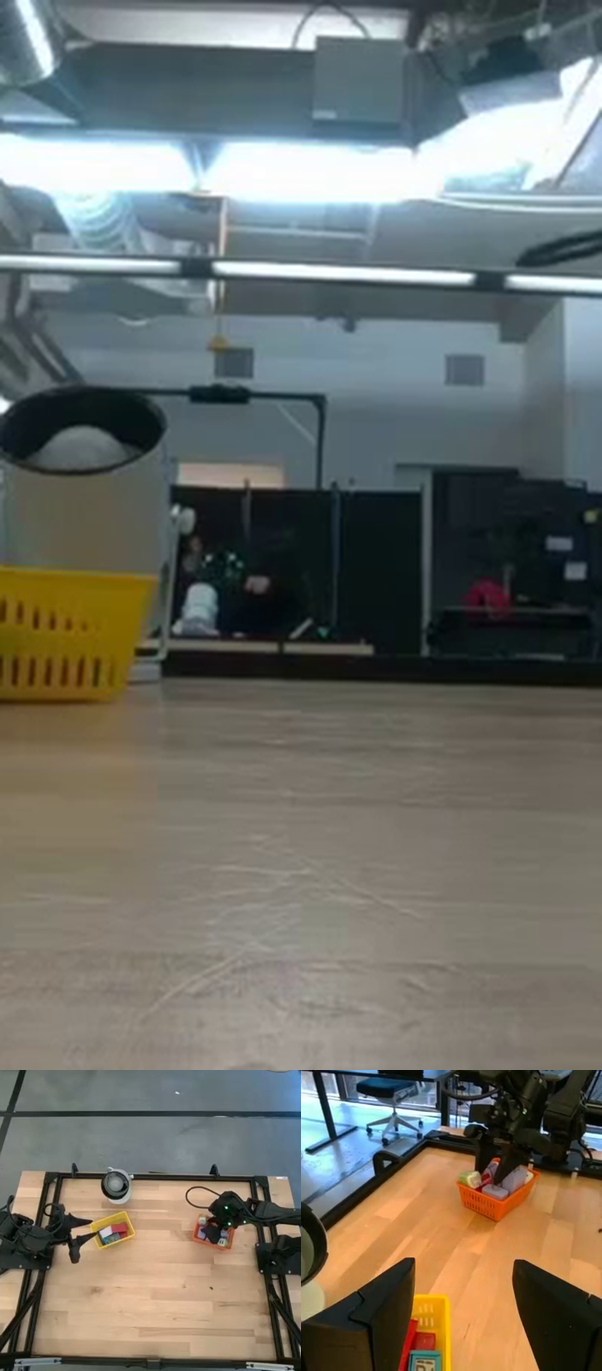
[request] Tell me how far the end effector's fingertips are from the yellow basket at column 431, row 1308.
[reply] 24.7 cm
